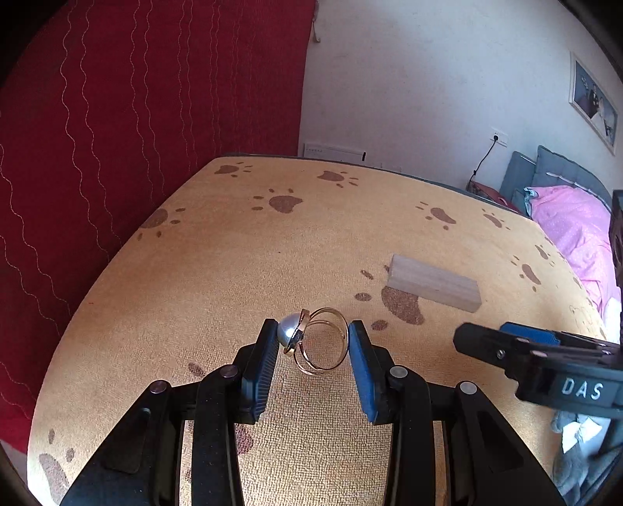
Prompt: What's the camera's distance to pixel (302, 283)? No need to be exact. Tell me briefly.
Response: 187 millimetres or so.

Prompt: What's the camera's distance to pixel (456, 180)? No need to be exact. Tell me briefly.
Response: 1391 millimetres or so.

Prompt: What's the camera's distance to pixel (273, 145)? No need to be exact. Tell me briefly.
Response: 817 millimetres or so.

